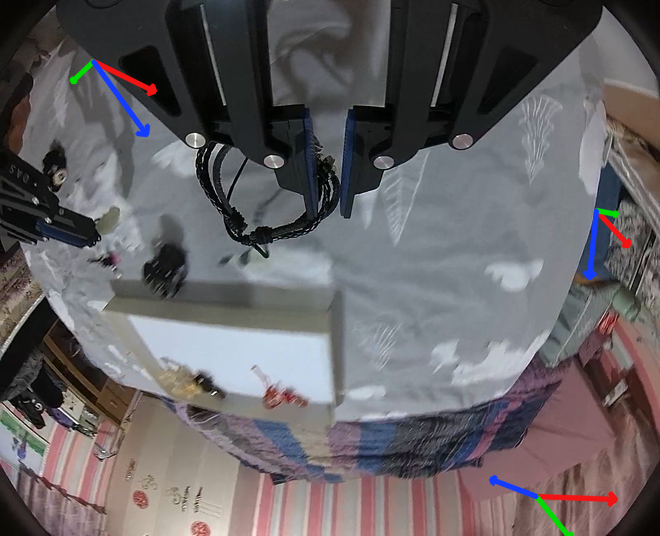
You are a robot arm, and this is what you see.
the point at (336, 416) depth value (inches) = 16.1
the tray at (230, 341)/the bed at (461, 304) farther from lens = tray
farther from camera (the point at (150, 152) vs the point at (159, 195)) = point at (159, 195)
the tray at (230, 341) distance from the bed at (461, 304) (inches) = 11.0
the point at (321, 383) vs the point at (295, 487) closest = point at (321, 383)
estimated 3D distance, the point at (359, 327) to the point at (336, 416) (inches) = 9.6
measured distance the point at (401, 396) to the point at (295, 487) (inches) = 106.9
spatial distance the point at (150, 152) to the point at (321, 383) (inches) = 13.9
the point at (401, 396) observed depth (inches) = 13.8
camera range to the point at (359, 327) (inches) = 10.6
